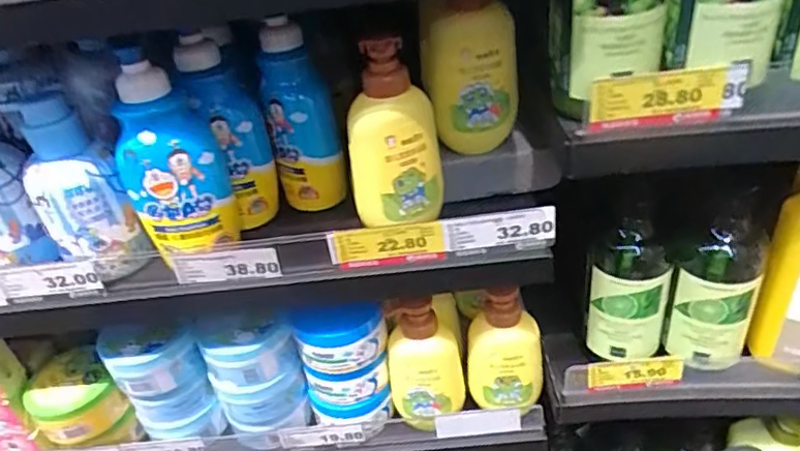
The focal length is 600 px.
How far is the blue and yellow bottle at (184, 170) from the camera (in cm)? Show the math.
Opposite edges: (117, 47), (209, 250)
Physical size ≈ 17.8 cm
Size in pixels = √((209 - 117)² + (250 - 47)²) = 223 px
Distance from the camera = focal length · physical size / size in pixels = 600 · 17.8 / 223 = 47.9 cm
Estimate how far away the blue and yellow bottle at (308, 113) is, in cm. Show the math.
Opposite edges: (277, 15), (322, 210)
Physical size ≈ 17.9 cm
Size in pixels = √((322 - 277)² + (210 - 15)²) = 200 px
Distance from the camera = focal length · physical size / size in pixels = 600 · 17.9 / 200 = 53.7 cm
